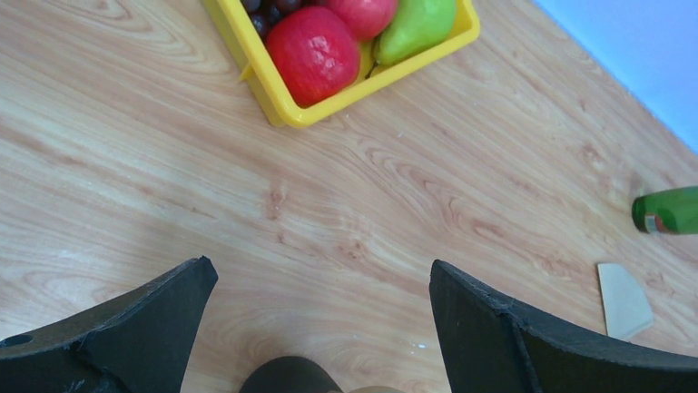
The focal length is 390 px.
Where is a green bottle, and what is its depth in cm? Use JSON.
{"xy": [664, 211], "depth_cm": 56.2}
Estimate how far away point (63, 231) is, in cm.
27.2
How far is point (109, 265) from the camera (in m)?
0.282
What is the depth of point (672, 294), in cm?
62.8
